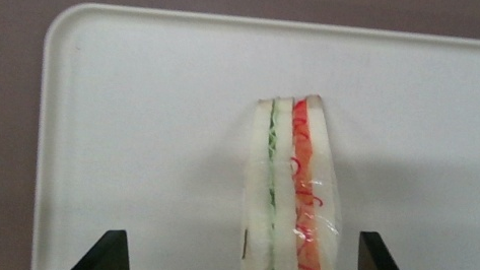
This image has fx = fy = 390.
Along the gripper's own up/down axis, how far is the tray at (150, 127) from the gripper's pointing line? Measure in centimetres. Leave out the unit. Positive means up. +1.9
How far ahead of the fingertips, along the approach axis, is the tray at (150, 127)? Measure in centimetres. Leave out the unit. 13.0
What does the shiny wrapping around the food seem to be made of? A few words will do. Clear plastic film
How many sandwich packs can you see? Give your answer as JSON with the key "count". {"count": 1}
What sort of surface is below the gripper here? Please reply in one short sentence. It is a pale, off-white tray with rounded corners and a raised rim.
